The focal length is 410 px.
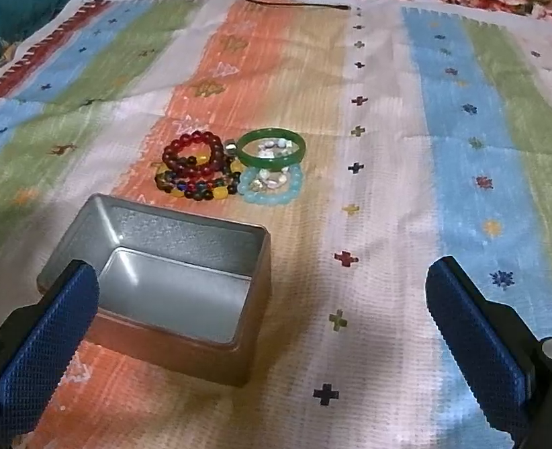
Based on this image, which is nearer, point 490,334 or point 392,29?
point 490,334

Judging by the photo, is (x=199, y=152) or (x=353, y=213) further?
(x=199, y=152)

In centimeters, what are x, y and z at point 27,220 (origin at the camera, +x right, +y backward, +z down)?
(-24.5, -35.9, 0.5)

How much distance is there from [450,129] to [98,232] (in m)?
0.382

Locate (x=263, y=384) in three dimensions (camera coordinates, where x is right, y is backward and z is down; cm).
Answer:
(-0.8, -26.7, 10.9)

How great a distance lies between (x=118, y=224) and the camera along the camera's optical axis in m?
0.313

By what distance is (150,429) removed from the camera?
23.6 centimetres

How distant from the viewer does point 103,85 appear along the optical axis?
523 millimetres

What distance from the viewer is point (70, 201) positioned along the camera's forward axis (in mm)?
379

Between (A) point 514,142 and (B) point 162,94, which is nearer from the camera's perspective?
(A) point 514,142

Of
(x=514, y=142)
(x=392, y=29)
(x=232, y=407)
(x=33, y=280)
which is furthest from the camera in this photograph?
(x=392, y=29)

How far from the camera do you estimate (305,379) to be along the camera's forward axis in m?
0.267

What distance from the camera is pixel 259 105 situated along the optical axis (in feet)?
1.579

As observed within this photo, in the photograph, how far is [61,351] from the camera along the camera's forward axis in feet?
0.286

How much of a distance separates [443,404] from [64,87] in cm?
59.9

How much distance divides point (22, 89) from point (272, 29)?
418 mm

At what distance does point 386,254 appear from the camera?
1.105ft

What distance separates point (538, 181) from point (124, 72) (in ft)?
1.840

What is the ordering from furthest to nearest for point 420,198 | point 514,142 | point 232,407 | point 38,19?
point 38,19, point 514,142, point 420,198, point 232,407

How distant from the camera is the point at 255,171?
406 millimetres

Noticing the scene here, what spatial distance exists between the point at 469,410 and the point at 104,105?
1.628 ft

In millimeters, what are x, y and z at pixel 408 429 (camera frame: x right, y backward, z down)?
(86, -240, 138)

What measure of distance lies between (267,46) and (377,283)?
41.7cm
